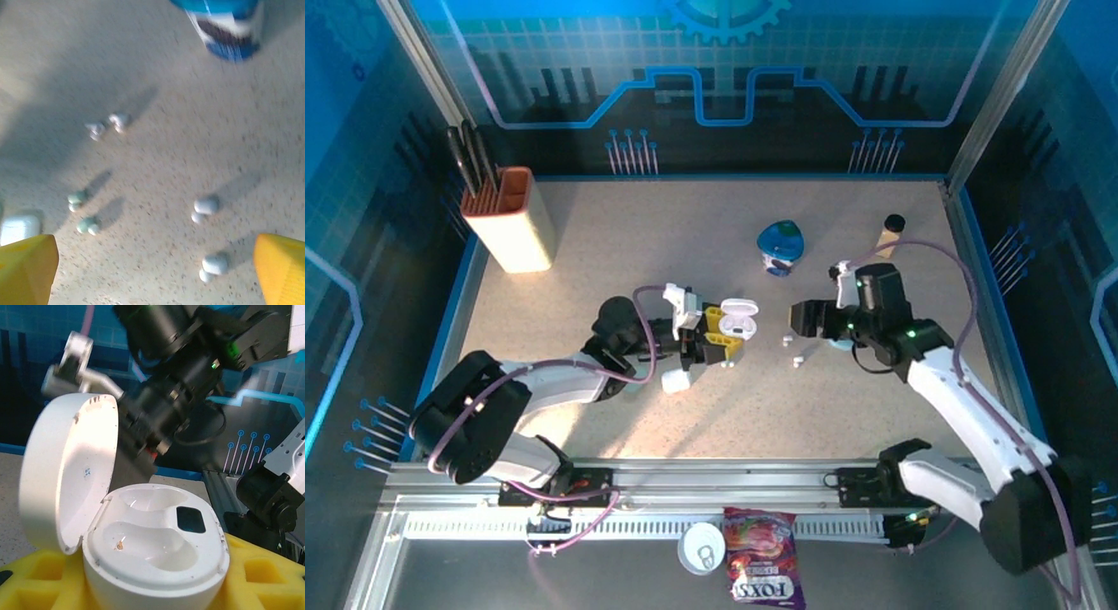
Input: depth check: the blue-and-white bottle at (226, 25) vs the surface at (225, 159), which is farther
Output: the surface at (225, 159)
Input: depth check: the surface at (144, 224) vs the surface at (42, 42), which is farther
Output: the surface at (42, 42)
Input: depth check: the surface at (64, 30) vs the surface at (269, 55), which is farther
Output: the surface at (64, 30)
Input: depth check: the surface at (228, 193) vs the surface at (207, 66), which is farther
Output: the surface at (207, 66)
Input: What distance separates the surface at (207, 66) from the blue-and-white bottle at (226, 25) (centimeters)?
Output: That's roughly 7.6 centimetres.
